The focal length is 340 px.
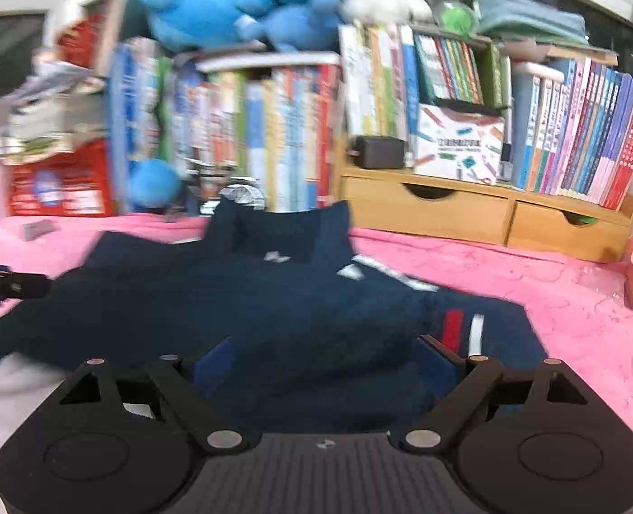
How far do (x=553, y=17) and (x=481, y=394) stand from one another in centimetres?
60.1

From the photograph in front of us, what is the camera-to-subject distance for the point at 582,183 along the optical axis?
405 mm

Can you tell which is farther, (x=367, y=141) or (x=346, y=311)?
(x=367, y=141)

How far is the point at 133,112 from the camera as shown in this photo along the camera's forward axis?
1.418 ft

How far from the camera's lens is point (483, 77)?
406 mm

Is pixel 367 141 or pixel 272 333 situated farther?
pixel 367 141

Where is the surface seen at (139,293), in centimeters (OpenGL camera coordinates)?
(-15.2, -3.1, -26.1)

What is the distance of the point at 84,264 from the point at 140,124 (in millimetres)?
237

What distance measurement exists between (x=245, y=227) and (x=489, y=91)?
39.7 cm

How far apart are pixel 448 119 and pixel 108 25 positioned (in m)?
0.527

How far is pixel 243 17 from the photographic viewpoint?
1.286 ft

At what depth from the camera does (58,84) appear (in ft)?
1.211

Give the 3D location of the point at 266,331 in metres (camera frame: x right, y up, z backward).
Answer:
(-0.037, -0.054, -0.241)

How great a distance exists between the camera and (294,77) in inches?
16.64

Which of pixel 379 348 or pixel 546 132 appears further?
pixel 546 132

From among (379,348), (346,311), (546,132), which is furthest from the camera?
(546,132)

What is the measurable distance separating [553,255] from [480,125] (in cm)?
21.7

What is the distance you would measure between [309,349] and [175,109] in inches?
16.40

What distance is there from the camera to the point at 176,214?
0.481 m

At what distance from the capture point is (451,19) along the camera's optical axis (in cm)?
40.5

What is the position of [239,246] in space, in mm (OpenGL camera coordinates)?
(-86, 11, -372)

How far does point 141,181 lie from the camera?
0.437 m

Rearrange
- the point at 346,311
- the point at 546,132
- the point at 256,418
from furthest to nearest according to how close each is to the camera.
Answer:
1. the point at 546,132
2. the point at 346,311
3. the point at 256,418
